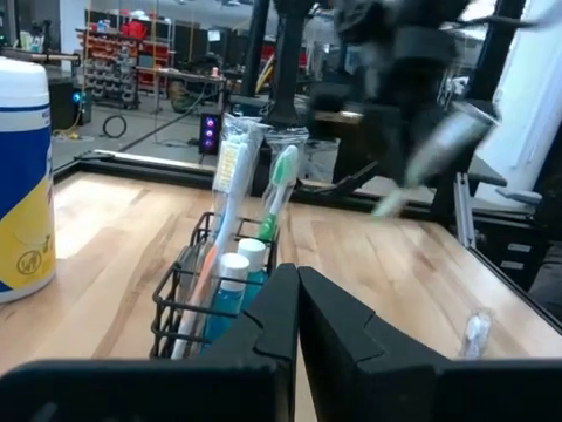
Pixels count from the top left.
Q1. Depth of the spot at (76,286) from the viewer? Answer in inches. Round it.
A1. approx. 15 in

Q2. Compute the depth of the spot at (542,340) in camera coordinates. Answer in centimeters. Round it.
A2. approx. 44 cm

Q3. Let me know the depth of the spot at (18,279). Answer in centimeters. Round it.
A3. approx. 34 cm

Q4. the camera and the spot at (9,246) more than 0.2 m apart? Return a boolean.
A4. true

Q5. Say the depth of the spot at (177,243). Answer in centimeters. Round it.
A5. approx. 51 cm

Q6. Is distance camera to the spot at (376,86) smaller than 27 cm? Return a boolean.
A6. false

